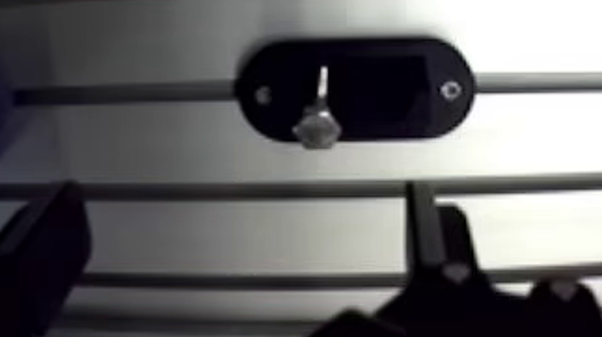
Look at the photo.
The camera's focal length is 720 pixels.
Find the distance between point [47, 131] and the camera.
34.0 centimeters
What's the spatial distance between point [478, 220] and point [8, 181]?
24.0 centimeters
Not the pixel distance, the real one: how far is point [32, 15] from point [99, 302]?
15.6 centimeters
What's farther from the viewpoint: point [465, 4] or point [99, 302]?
point [99, 302]
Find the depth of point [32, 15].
31.9 centimeters
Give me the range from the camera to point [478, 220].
33.8 centimeters
